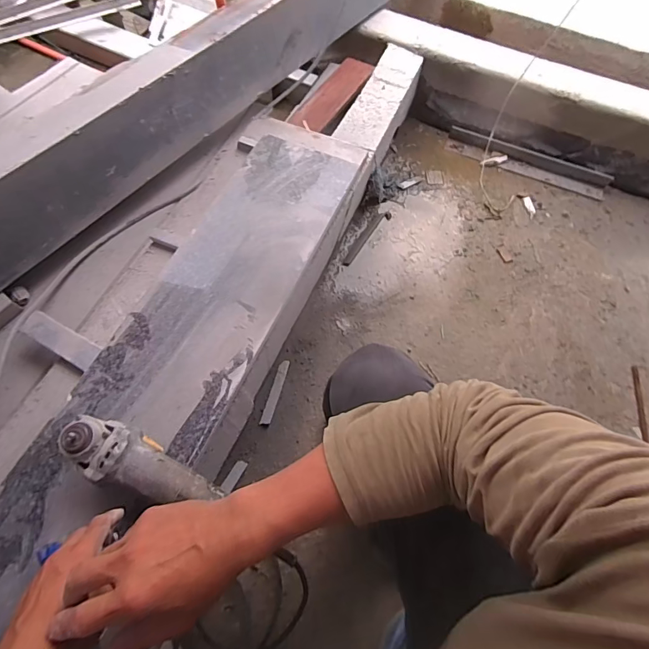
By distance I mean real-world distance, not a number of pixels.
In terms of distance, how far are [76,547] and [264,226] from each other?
0.517 metres

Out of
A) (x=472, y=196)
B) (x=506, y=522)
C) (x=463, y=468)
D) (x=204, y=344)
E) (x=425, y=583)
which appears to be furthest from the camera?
(x=472, y=196)

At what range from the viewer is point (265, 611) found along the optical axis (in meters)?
0.740

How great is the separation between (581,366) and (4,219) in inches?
46.76

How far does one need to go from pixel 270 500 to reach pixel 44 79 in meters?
1.051

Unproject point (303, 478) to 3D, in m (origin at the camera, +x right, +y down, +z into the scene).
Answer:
(-0.019, 0.128, 0.357)

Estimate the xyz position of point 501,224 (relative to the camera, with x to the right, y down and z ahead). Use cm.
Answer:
(49.0, -28.6, 108.7)

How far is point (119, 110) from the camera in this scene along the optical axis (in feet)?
2.132

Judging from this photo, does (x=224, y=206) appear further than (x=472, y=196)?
No

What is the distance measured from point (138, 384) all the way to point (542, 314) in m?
0.914

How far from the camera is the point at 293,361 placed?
35.75 inches

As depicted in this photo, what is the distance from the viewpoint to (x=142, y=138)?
0.712 metres

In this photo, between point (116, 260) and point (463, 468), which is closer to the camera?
point (463, 468)

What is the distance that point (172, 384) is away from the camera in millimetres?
607

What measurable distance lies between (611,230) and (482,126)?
46.1 cm

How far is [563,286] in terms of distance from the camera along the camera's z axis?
40.34 inches

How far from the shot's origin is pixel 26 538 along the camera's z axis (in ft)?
1.725

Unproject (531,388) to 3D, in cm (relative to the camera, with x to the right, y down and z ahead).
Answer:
(46.4, 13.5, 92.6)

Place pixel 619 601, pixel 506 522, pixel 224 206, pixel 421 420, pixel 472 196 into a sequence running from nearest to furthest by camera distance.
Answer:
1. pixel 619 601
2. pixel 506 522
3. pixel 421 420
4. pixel 224 206
5. pixel 472 196

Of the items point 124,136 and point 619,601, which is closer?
point 619,601

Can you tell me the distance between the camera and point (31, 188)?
61.5 cm

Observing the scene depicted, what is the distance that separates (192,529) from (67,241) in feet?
2.070

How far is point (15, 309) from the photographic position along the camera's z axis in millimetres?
707
